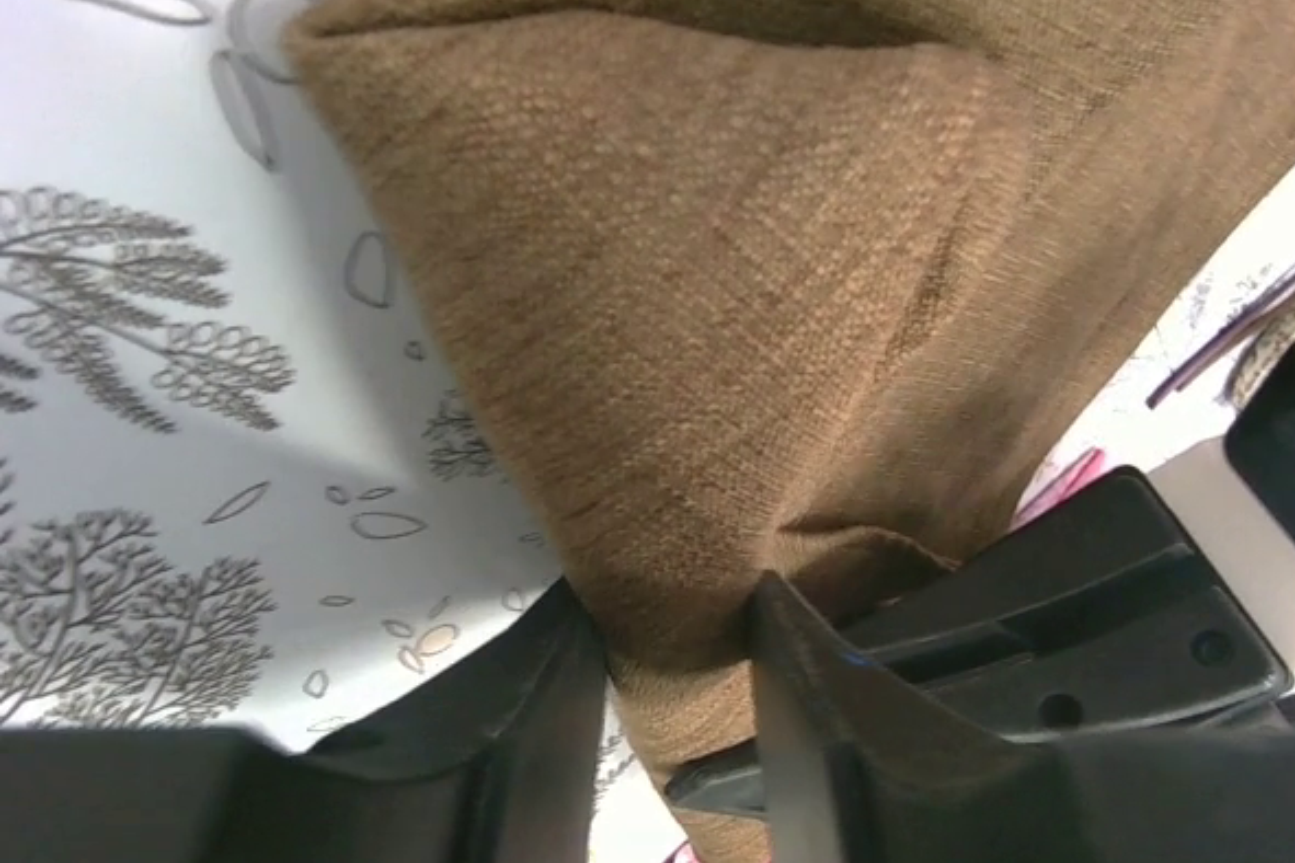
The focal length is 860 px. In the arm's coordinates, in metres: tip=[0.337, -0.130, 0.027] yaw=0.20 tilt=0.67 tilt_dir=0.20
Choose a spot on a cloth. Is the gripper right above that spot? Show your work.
Cloth: at (781, 242)
Where the gripper would land: (637, 542)
Gap right in the picture ≈ 0.007 m
Gap up in the picture ≈ 0.072 m
Picture right, in the arm's axes = (cos(yaw), sin(yaw)) = (cos(0.20), sin(0.20)) = (0.980, 0.199)
Picture up, in the arm's axes = (-sin(yaw), cos(yaw)) = (-0.199, 0.980)
Move = gap right * picture right + gap up * picture up = 0.007 * (0.980, 0.199) + 0.072 * (-0.199, 0.980) = (-0.007, 0.072) m
New position = tip + move = (0.337, -0.130) + (-0.007, 0.072) = (0.330, -0.058) m
Length of the move = sqrt((-0.007)^2 + 0.072^2) = 0.072 m
Lined up (within 0.02 m)? 0.072 >= 0.02, so no
